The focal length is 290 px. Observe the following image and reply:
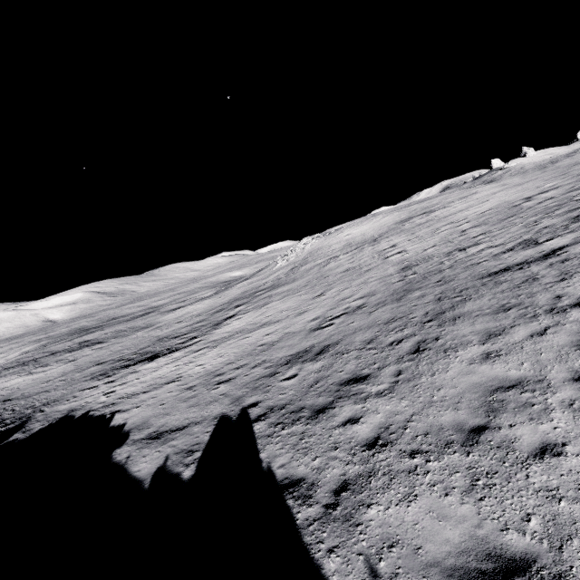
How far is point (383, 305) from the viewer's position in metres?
14.9

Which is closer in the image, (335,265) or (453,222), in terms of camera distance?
(453,222)

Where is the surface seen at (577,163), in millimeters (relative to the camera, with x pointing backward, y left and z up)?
(-30250, -30014, 13187)

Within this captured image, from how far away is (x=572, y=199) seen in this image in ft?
57.8

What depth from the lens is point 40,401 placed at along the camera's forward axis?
20203 millimetres

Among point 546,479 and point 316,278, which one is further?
point 316,278

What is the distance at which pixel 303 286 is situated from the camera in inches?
1035

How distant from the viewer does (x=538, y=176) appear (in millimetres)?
31547

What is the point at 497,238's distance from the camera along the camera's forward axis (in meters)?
16.8

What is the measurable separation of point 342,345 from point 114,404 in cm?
1257

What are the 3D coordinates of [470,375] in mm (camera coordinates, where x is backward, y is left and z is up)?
(-7867, -4905, -2323)

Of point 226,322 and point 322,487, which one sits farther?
point 226,322

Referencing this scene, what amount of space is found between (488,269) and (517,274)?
160cm

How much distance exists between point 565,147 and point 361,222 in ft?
218

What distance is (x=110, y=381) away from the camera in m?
20.2

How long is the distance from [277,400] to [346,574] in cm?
595

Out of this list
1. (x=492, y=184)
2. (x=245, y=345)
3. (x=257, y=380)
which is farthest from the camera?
(x=492, y=184)

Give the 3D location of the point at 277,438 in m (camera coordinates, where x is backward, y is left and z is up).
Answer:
(-8.39, 0.35, -4.29)

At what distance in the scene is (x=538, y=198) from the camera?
21.1 metres

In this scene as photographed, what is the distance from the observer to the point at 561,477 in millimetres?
4844

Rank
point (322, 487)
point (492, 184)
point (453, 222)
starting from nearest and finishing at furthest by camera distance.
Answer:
1. point (322, 487)
2. point (453, 222)
3. point (492, 184)

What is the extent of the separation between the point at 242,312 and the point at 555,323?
2225 cm

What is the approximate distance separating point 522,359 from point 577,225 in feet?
36.6
